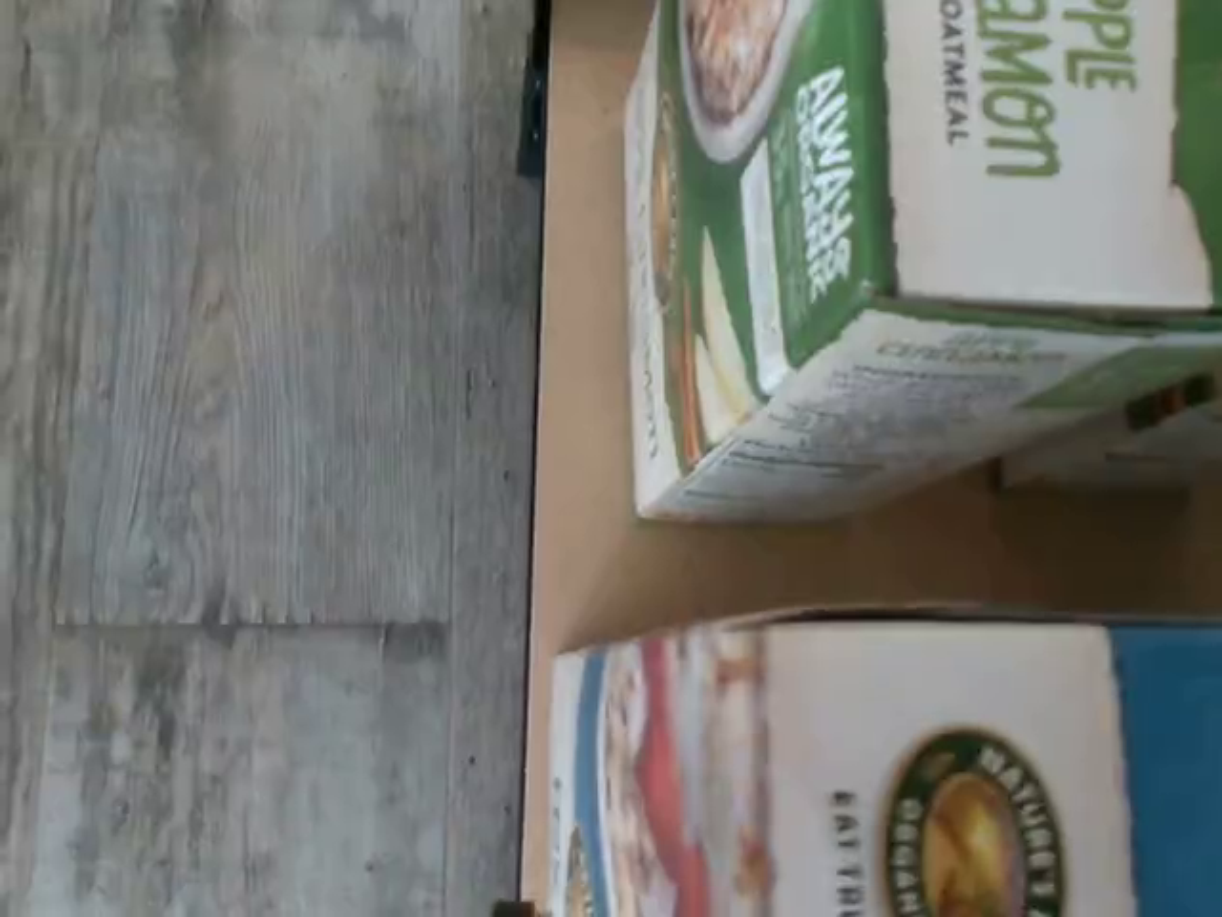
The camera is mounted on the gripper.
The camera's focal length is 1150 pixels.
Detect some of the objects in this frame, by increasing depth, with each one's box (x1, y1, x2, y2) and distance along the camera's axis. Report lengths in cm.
white and blue oatmeal box: [550, 617, 1222, 917]; 12.6 cm
green oatmeal box: [624, 0, 1222, 520]; 14.1 cm
brown cardboard box: [523, 0, 1222, 902]; 33.2 cm

